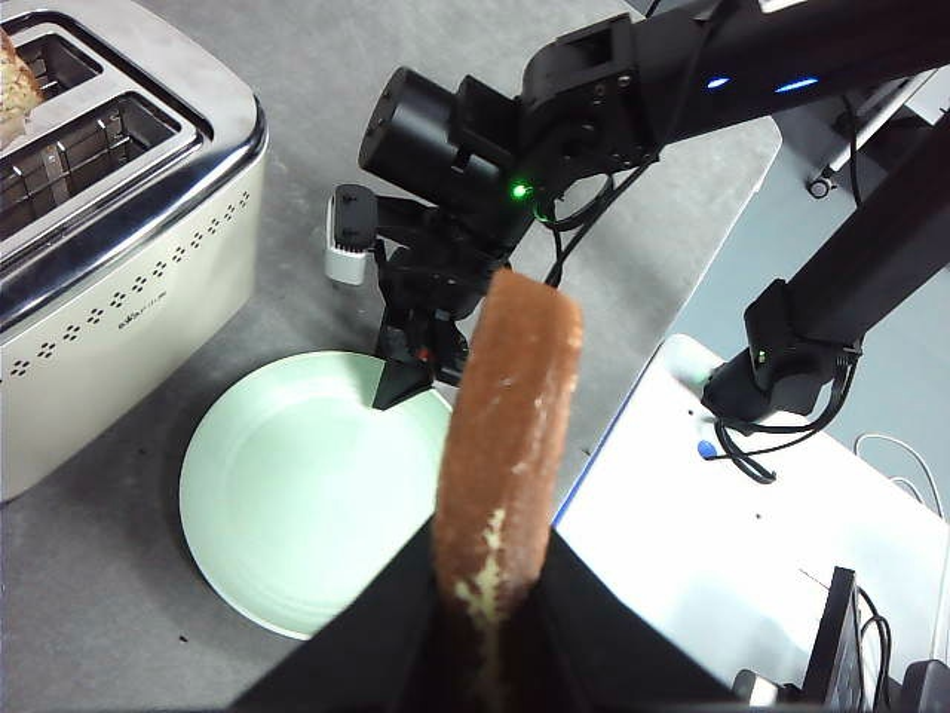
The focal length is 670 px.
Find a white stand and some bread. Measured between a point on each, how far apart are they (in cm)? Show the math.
White stand: at (698, 490), depth ≈ 58.3 cm
Bread: at (508, 386), depth ≈ 8.4 cm
Offset in the image plane ≈ 21.2 cm
Depth offset = 58.3 - 8.4 = 49.9 cm
Distance = √(offset in the image plane² + depth offset²) = √(21.2² + 49.9²) = 54.2 cm
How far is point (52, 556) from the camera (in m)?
0.405
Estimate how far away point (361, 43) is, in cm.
72.2
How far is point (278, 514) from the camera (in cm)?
44.9
